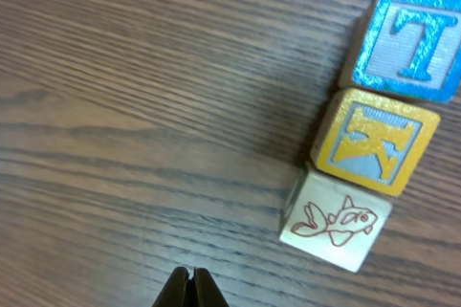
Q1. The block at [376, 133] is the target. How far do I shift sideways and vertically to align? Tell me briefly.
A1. 62 mm right and 40 mm up should do it.

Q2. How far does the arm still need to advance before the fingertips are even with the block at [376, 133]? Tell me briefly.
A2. Approx. 27 mm.

